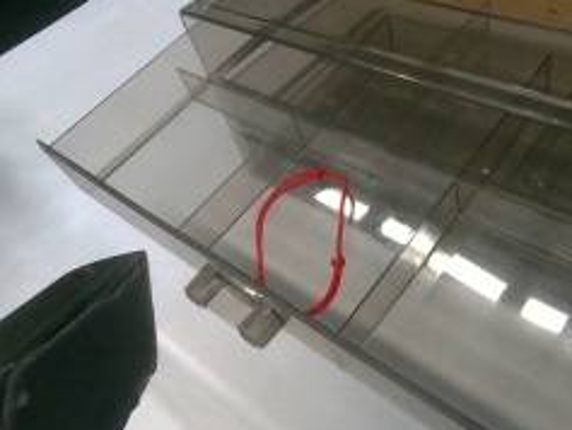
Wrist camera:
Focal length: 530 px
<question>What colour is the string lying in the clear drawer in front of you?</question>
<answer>Bright red</answer>
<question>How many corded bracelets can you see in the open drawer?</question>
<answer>Just one</answer>
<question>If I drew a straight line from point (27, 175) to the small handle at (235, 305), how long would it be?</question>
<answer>Approximately 0.278 m.</answer>
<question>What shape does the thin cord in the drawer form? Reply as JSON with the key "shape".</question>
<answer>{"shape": "loop"}</answer>
